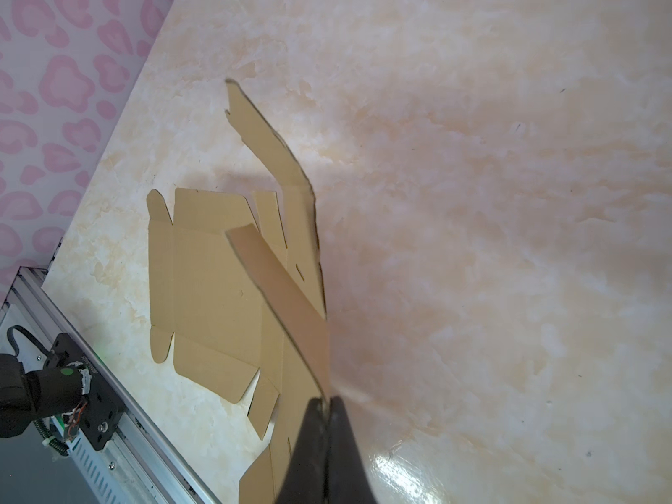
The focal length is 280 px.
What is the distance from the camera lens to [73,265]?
0.496 metres

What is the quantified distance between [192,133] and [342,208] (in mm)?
297

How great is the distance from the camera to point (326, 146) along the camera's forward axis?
0.360 m

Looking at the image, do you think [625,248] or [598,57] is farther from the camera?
[598,57]

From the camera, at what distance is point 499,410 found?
0.255m

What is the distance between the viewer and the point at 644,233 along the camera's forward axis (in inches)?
9.63

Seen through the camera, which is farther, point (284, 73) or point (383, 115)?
point (284, 73)

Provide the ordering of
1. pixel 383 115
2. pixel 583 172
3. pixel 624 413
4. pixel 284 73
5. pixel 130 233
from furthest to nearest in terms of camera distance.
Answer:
1. pixel 130 233
2. pixel 284 73
3. pixel 383 115
4. pixel 583 172
5. pixel 624 413

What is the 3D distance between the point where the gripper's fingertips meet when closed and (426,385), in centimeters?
21.6

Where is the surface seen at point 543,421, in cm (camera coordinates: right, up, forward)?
(17.3, -13.3, 24.4)

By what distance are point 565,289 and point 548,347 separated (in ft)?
0.164

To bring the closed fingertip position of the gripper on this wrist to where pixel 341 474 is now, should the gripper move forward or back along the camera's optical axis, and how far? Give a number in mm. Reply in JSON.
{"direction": "back", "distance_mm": 31}

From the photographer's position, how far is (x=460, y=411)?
0.264 m

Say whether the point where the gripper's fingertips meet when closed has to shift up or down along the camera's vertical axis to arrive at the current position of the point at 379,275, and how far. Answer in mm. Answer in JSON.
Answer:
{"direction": "up", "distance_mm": 27}

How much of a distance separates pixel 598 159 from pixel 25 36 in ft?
2.697

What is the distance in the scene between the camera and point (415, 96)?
33.3cm

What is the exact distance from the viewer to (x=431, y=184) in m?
0.309

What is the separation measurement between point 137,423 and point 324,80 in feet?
1.689

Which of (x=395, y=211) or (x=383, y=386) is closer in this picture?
(x=383, y=386)

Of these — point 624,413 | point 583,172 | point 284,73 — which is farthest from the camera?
point 284,73

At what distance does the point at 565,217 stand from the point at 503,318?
101mm

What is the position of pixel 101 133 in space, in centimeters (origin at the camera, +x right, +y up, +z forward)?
(-50.4, 23.8, 58.4)

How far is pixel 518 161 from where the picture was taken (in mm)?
285

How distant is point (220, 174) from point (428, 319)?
0.339m

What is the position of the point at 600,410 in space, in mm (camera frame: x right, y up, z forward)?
(210, -118, 234)

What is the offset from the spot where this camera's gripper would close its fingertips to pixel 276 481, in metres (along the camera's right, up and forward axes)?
(-0.058, -0.176, 0.200)

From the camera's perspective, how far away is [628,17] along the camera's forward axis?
10.91 inches
